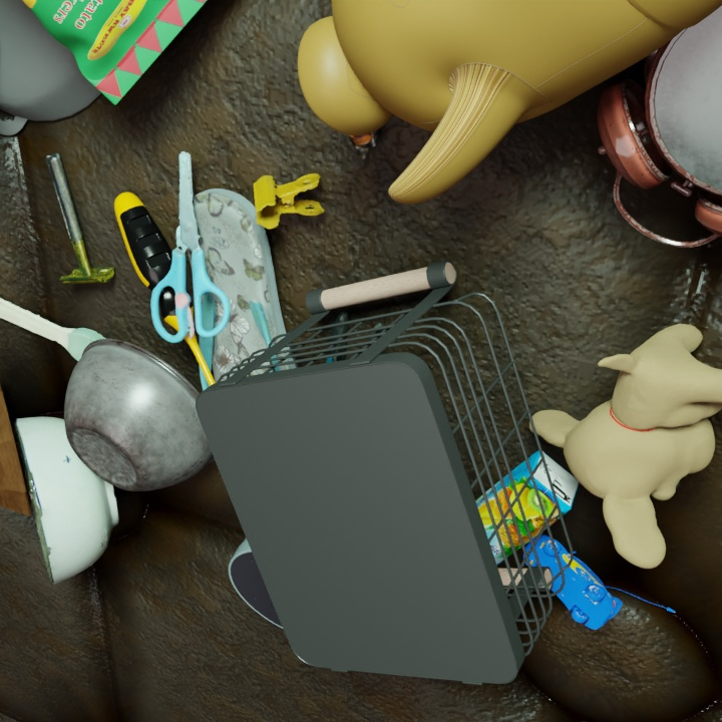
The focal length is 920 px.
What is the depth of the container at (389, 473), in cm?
59.4
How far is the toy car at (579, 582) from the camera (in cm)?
67.0
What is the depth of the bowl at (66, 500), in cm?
84.3
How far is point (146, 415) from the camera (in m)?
0.73
